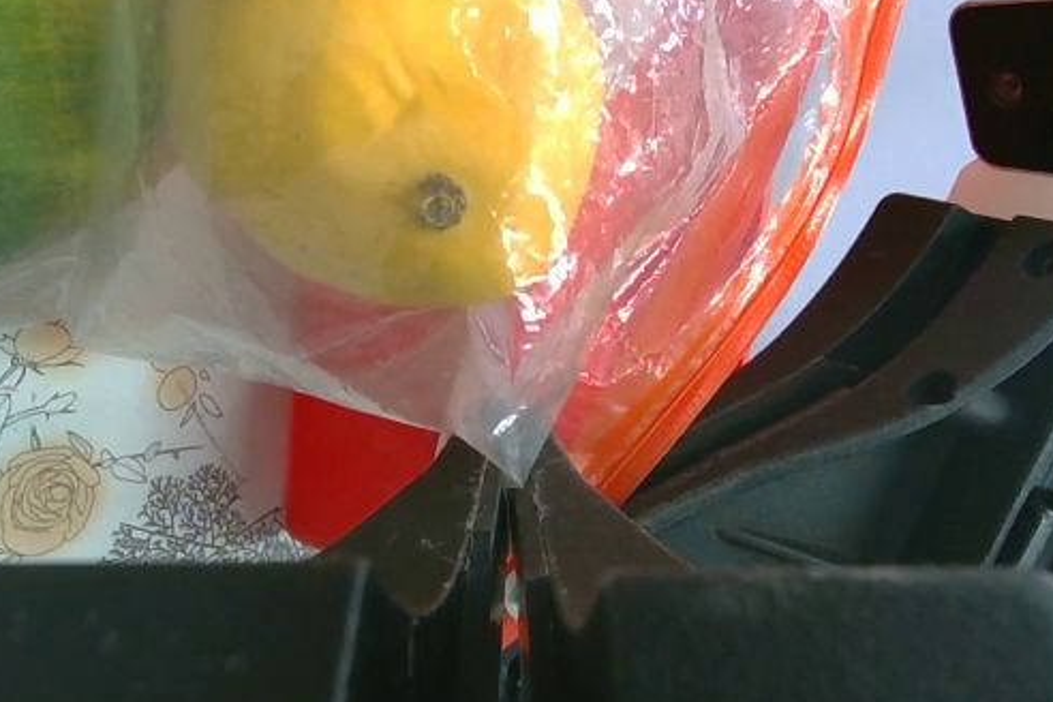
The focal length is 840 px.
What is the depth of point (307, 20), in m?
0.088
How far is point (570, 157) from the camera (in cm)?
9.9
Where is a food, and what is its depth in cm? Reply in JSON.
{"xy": [388, 82], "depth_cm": 8.9}
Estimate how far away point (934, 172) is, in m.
0.679
